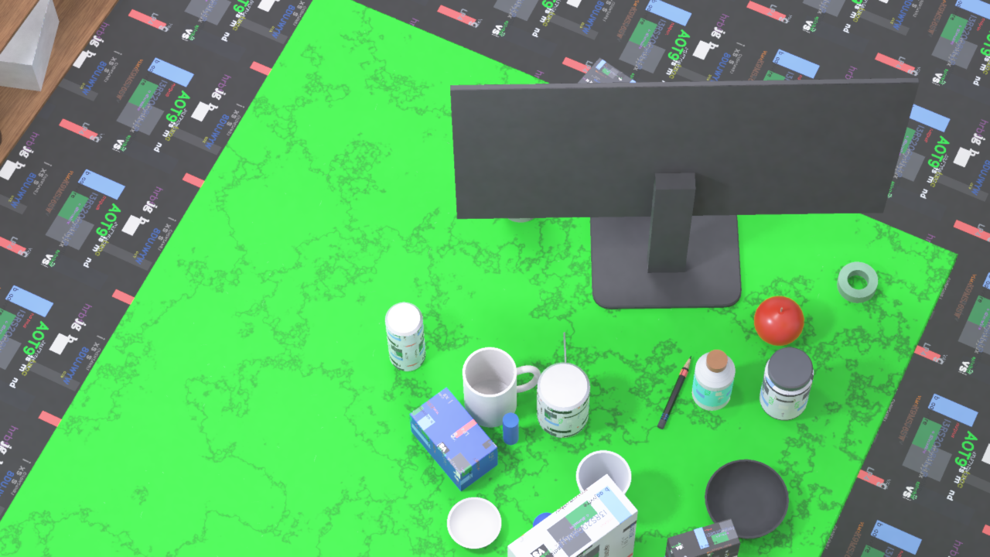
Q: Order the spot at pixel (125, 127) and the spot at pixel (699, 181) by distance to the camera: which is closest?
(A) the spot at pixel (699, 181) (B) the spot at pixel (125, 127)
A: A
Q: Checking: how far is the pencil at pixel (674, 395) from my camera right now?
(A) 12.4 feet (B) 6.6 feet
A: A
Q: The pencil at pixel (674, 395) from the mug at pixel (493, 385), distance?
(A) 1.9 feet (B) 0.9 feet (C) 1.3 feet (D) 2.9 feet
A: B
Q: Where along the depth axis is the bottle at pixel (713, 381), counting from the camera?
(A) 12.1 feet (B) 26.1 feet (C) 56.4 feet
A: A
